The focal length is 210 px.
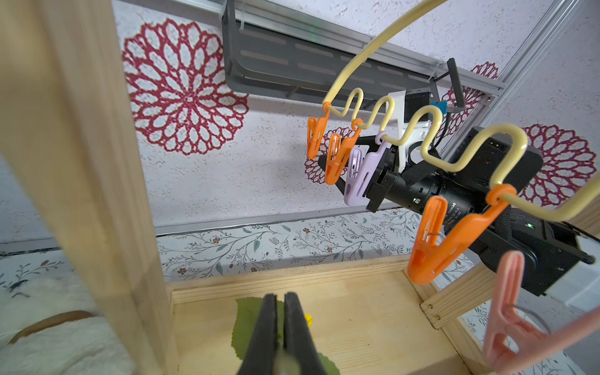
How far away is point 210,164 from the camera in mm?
451

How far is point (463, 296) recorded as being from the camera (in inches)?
15.61

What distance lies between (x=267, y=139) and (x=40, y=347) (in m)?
0.415

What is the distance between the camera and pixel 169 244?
1.494ft

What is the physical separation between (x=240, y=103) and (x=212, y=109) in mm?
52

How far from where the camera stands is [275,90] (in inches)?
11.77

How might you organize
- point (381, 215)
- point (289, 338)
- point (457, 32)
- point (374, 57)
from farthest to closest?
point (381, 215)
point (457, 32)
point (374, 57)
point (289, 338)

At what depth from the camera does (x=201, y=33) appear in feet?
1.022

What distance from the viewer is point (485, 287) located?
1.198ft

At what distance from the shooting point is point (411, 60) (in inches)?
17.04

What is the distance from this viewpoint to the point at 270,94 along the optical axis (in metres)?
0.296

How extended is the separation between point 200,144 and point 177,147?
0.043 m

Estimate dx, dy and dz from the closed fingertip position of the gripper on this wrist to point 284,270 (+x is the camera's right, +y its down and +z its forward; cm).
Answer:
(-0.3, 10.9, 32.7)

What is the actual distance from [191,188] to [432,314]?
58.3cm

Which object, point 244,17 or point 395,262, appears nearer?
point 244,17

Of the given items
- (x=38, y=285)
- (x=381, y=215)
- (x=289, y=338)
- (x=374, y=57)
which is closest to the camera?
(x=289, y=338)

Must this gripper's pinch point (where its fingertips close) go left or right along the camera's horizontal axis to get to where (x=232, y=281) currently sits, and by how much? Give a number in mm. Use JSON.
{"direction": "left", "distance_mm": 96}

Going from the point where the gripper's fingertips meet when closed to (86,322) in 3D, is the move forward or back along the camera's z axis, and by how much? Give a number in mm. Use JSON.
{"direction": "forward", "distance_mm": 148}

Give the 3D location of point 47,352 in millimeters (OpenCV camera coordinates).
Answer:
(-239, 158, 210)

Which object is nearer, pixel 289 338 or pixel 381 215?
pixel 289 338

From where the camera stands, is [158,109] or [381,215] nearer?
[158,109]

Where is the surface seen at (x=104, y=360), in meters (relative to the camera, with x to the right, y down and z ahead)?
(-0.194, 0.177, 0.225)

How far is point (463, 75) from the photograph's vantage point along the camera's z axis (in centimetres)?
50.7

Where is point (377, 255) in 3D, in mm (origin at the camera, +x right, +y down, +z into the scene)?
(246, 176, 564)

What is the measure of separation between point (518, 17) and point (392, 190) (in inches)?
23.93

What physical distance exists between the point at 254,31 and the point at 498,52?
0.657m

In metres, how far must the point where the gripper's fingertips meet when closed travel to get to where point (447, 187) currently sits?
0.262
